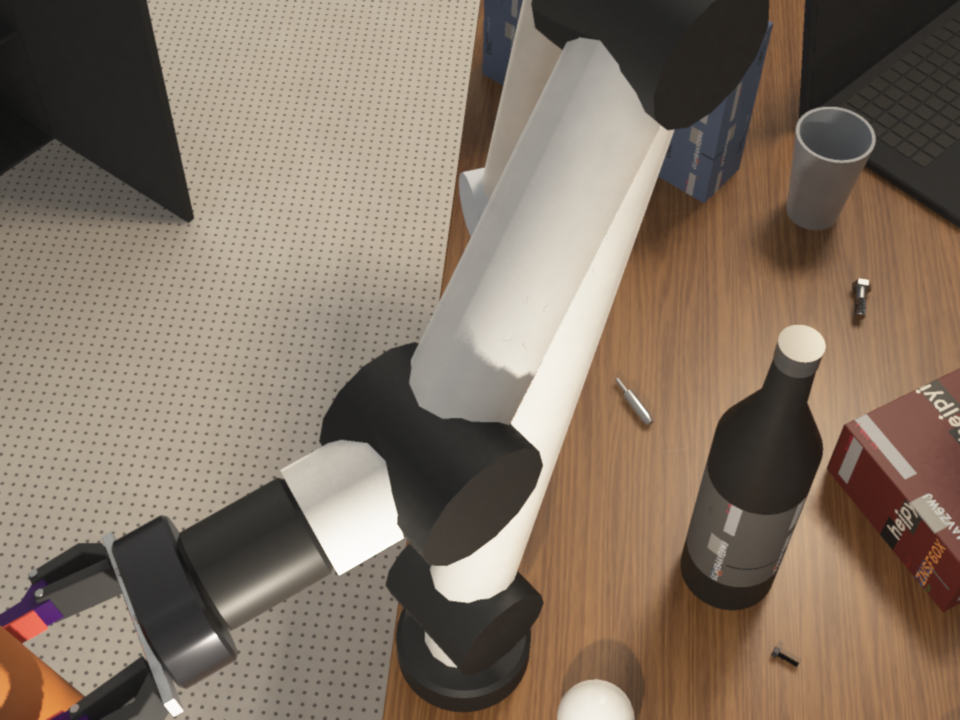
Question: So how far away from us is the cup at <822, 176> in this picture? Tell me briefly.
Answer: The estimated depth of the cup at <822, 176> from the camera is 129 cm.

Question: How far off is the bolt at <860, 298> from whoever took this picture? Tell me briefly.
Answer: The depth of the bolt at <860, 298> is 129 cm.

Question: What's the distance to point <499, 587> from the camera position? Tell me briefly.
Answer: The distance from the camera to point <499, 587> is 96 cm.

